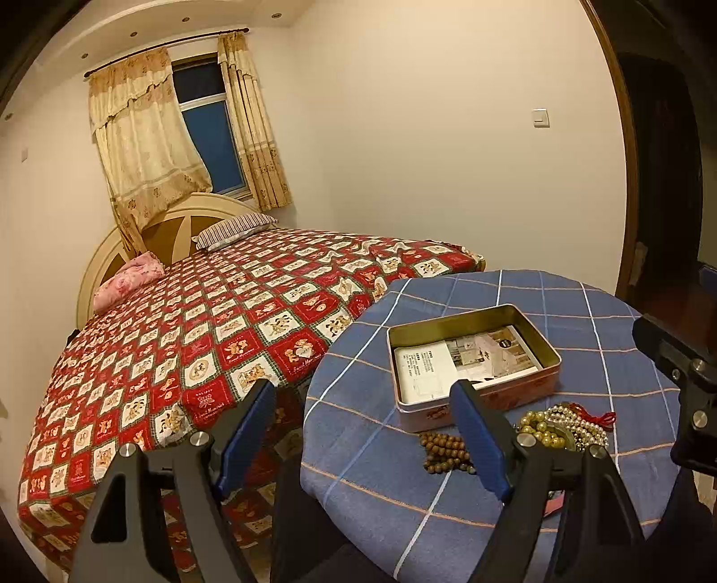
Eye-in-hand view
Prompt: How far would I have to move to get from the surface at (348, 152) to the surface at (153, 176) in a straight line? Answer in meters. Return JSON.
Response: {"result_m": 1.61}

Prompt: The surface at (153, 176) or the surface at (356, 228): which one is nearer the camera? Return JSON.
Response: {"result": "surface at (153, 176)"}

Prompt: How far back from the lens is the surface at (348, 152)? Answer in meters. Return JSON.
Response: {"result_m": 2.04}

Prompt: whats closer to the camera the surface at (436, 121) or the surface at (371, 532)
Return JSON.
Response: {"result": "surface at (371, 532)"}

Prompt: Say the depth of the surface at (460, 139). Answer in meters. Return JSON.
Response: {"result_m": 1.30}

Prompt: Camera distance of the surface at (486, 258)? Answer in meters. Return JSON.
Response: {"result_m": 1.59}

